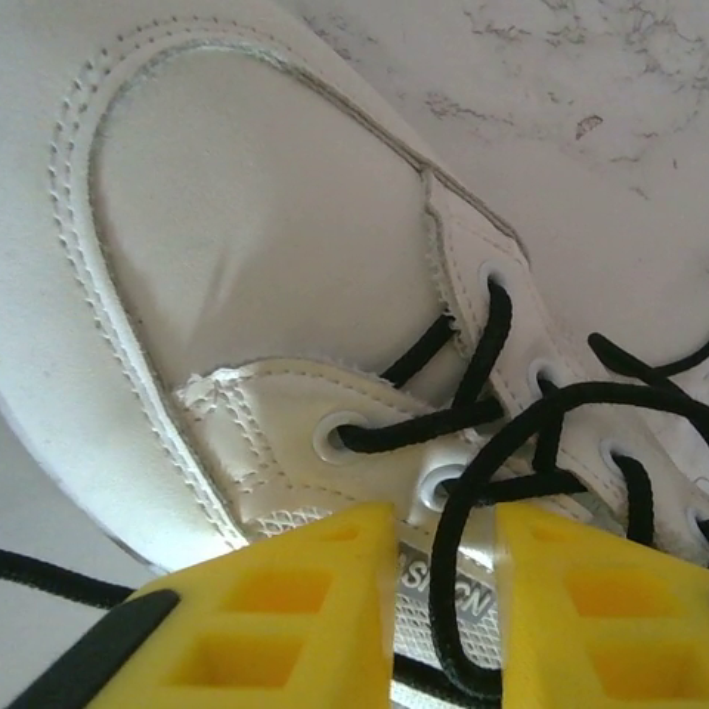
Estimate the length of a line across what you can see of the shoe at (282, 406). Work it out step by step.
Actual size ≈ 7.9 cm
Edges: (143, 557), (476, 197)
Size in the image = sqrt((476 - 143)^2 + (557 - 197)^2) = 490 px
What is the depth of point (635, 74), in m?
0.200
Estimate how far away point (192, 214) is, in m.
0.077
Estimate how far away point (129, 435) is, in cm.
7.8
